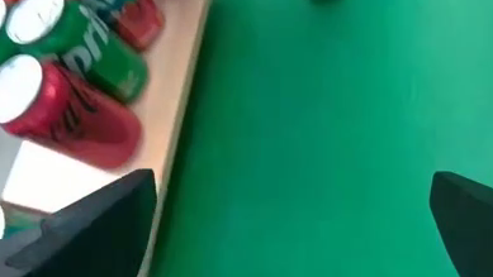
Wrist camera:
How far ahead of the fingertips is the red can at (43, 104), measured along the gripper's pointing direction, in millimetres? About 186 mm.
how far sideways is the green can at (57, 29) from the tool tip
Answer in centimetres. Close to 17.0 cm to the left.
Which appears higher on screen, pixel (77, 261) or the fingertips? The fingertips are higher in the picture.
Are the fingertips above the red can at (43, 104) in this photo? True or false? False.
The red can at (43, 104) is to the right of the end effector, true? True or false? false
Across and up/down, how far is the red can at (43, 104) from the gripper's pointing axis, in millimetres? Move the gripper 166 mm to the left and 38 mm down.
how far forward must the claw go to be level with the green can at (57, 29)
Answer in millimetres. The green can at (57, 29) is 232 mm ahead.
